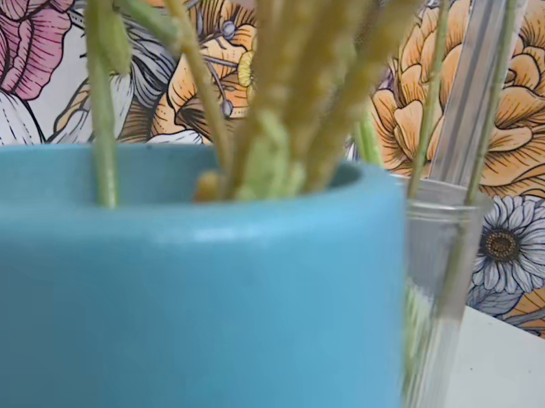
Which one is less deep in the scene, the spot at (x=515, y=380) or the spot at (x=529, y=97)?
the spot at (x=515, y=380)
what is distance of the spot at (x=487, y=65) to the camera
707 mm
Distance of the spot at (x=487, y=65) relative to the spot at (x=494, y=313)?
303 mm
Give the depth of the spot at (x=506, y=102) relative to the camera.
713 mm
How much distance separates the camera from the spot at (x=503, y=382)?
511 mm
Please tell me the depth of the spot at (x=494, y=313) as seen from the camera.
736 mm
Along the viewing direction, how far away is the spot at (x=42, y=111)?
330 mm
